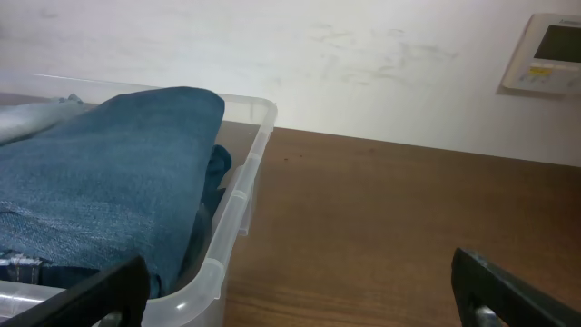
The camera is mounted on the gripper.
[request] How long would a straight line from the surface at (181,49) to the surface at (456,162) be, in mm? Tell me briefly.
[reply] The estimated distance from the surface at (456,162) to the surface at (181,49) is 578 millimeters.
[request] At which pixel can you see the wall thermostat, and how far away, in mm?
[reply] (549,53), 487 millimeters
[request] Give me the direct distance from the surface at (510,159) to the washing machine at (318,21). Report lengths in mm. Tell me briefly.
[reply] I don't see any washing machine in this image.
